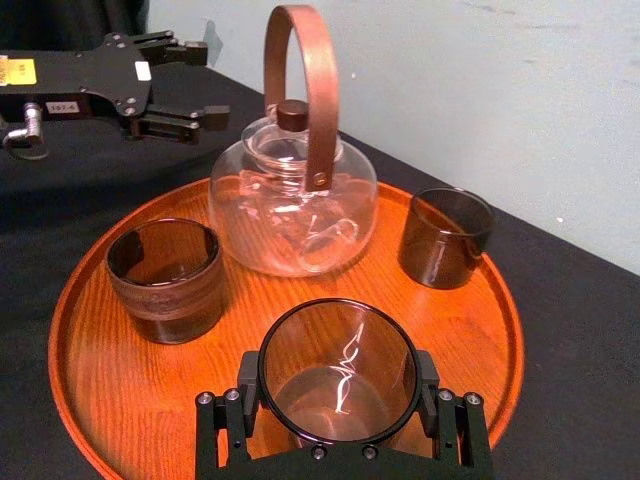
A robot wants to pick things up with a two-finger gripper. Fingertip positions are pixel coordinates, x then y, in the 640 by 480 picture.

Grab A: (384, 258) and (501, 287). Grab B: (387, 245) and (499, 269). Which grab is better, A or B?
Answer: B

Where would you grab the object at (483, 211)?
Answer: [[392, 222], [497, 253]]

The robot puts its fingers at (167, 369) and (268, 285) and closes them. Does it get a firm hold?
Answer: No

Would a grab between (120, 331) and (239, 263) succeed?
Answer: Yes

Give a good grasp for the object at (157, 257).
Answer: [[101, 299], [236, 265]]

